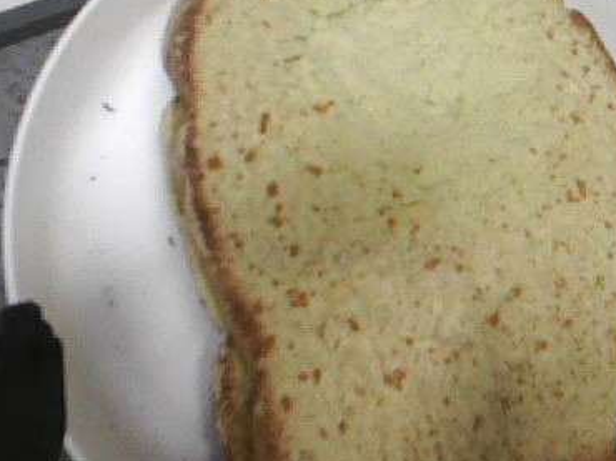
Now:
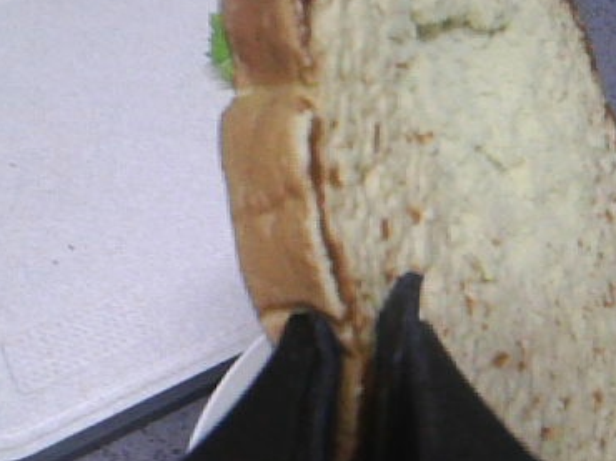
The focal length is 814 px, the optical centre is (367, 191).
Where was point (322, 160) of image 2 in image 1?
moved
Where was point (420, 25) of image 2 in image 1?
moved
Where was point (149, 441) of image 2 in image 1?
[0, 71]
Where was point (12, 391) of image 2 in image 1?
out of view
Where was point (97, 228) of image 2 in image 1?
out of view
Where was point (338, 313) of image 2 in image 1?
moved
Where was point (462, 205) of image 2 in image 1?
moved
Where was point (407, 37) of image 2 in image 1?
moved
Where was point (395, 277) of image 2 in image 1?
moved
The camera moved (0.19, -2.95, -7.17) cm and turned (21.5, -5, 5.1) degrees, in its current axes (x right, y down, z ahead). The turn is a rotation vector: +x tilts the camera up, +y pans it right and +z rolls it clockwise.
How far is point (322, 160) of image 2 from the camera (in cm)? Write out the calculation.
Match in image 1: it moved, so can't triangulate
Depth: about 12.4 cm
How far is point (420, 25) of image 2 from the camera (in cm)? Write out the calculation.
Match in image 1: it moved, so can't triangulate
Depth: about 14.8 cm
